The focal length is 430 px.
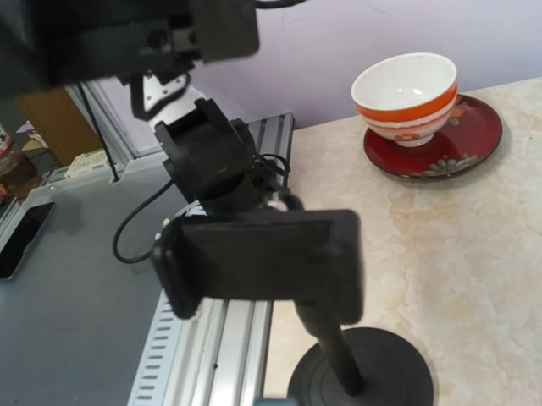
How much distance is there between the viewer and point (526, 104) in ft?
1.558

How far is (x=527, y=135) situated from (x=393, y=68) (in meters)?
0.173

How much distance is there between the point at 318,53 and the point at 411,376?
43.8cm

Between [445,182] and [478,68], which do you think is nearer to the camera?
[445,182]

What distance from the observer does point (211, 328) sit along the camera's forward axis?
0.407m

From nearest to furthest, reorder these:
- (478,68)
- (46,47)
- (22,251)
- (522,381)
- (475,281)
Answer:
(46,47) → (522,381) → (475,281) → (478,68) → (22,251)

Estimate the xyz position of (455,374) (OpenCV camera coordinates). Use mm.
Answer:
(141, 129, 296)

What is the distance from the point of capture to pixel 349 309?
0.494 feet

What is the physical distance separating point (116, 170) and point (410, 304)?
532 millimetres

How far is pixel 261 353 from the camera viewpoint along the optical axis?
0.369 m

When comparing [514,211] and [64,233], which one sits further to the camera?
[64,233]

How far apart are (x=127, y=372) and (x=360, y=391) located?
23.6 centimetres

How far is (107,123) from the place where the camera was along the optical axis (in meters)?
0.671

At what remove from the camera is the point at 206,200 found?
438 millimetres

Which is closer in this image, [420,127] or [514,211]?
[514,211]

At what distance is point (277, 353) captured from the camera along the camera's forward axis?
0.365 meters

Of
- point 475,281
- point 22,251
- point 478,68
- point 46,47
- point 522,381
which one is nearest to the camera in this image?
point 46,47

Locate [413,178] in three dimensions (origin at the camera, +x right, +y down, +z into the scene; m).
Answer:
(0.160, -0.026, 0.457)

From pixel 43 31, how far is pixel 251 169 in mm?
403

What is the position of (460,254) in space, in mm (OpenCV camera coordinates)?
(175, 46, 369)

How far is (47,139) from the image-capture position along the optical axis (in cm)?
147.6

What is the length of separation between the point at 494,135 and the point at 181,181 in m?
0.332

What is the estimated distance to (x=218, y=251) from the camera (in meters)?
0.156
